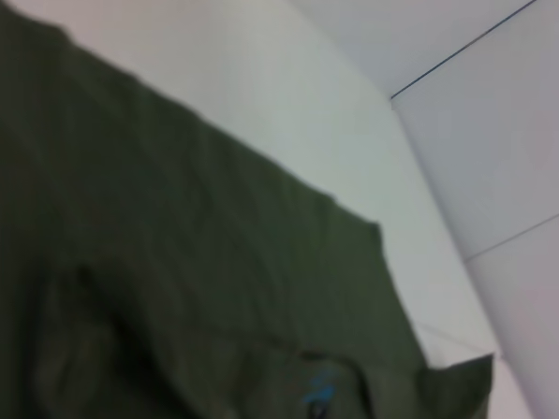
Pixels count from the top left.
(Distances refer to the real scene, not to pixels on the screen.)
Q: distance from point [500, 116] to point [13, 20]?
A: roughly 83.7 cm
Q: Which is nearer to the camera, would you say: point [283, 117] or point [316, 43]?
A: point [283, 117]
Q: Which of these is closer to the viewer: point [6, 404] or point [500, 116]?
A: point [6, 404]
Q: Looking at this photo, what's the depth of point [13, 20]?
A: roughly 37.0 cm
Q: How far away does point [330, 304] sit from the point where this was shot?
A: roughly 51.2 cm
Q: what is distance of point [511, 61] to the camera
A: roughly 101.5 cm
